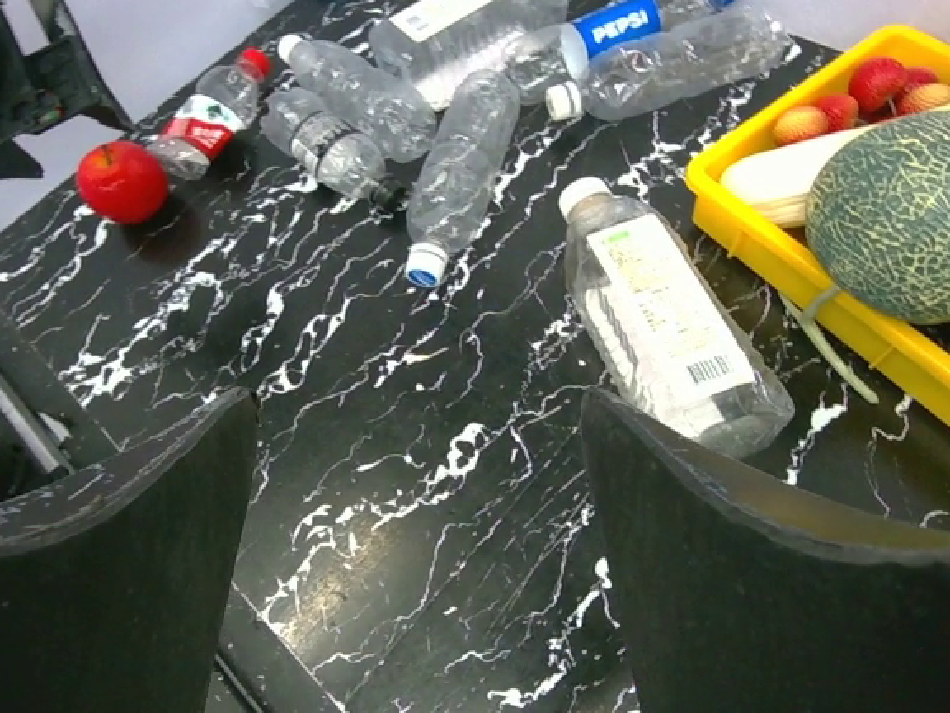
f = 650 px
Question: Would a finger opening of 2cm be wide enough for the white cap at (427, 259)?
Answer: Nope

Question: Seen in the photo, is the blue label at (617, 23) positioned left or right of the white cap at (427, 259)?
Answer: Right

Question: What is the depth of the red cap at (251, 56) relative to the labelled bottle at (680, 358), as seen from the camera: closer or farther?
Answer: Farther

Question: With respect to the red cap at (251, 56), is the labelled bottle on the right or the left as seen in the photo?
Answer: Right

Question: Okay, so there's the blue label. Is the labelled bottle farther from the camera than that, or closer?
Answer: Closer

Question: Should the white cap at (427, 259) go down or up in the frame in order to reach the blue label?
Answer: Up

